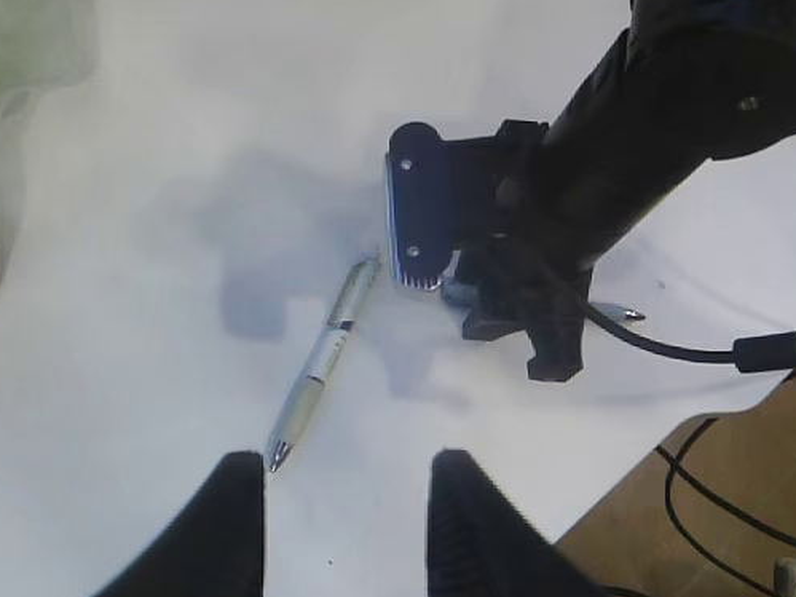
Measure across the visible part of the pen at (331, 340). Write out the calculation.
Real size ≈ 13.5 cm
Edge pixels: (269, 468), (372, 259)
Size in the image = √((372 - 269)² + (468 - 259)²) = 233 px
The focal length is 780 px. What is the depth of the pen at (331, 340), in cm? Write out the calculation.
Depth = focal length · real size / size in the image = 780 · 13.5 / 233 = 45.2 cm
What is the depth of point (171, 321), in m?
0.431
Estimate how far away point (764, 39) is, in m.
0.226
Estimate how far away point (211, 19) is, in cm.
50.7
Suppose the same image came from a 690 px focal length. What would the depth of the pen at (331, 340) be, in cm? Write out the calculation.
Depth = focal length · real size / size in the image = 690 · 13.5 / 233 = 40.0 cm
